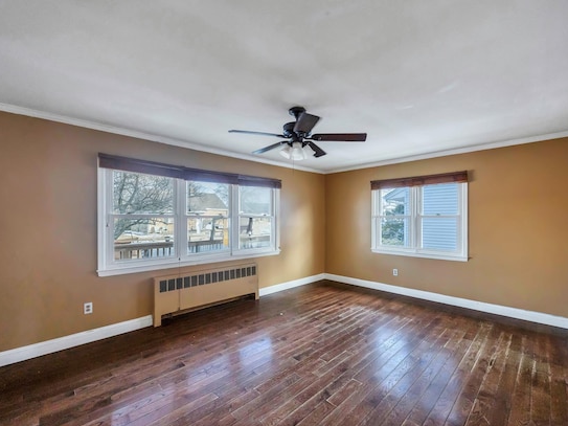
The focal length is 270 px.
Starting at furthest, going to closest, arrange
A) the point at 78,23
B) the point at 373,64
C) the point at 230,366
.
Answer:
the point at 230,366 → the point at 373,64 → the point at 78,23

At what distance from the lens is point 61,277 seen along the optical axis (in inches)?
120

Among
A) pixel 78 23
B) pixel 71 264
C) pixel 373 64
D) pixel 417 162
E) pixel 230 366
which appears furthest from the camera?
pixel 417 162

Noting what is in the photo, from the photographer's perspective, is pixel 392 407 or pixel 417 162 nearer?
pixel 392 407

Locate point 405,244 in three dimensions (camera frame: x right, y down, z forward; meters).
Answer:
(2.23, 0.58, 4.85)

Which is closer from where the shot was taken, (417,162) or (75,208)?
(75,208)

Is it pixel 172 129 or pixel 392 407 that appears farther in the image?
pixel 172 129

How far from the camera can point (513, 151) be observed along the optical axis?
12.1 ft

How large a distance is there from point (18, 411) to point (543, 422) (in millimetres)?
3774

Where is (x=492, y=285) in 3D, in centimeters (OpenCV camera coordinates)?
(307, 106, 384)

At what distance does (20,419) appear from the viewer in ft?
6.55

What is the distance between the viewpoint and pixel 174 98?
2.56m

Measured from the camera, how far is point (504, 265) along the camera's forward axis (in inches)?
147

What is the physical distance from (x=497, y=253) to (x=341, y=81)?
11.6 ft

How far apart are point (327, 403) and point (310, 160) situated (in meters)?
3.90

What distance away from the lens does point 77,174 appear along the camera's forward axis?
317 centimetres

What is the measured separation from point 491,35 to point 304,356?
2.98 metres

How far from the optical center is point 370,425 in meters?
1.83

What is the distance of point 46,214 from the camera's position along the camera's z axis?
2978 mm

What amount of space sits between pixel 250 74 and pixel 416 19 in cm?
116

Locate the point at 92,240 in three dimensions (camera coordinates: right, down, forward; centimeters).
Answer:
(-221, 32, 325)

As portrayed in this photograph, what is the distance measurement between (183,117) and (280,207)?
2.63 m

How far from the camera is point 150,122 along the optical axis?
10.6 ft
